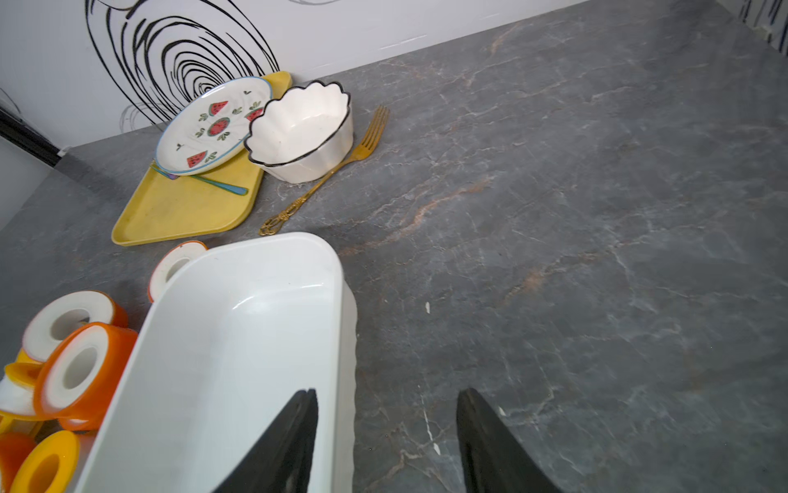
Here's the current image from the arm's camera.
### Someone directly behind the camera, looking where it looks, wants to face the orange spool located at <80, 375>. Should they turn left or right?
left

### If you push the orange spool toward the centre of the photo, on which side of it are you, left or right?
left

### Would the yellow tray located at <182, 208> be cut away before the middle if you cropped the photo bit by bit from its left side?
yes

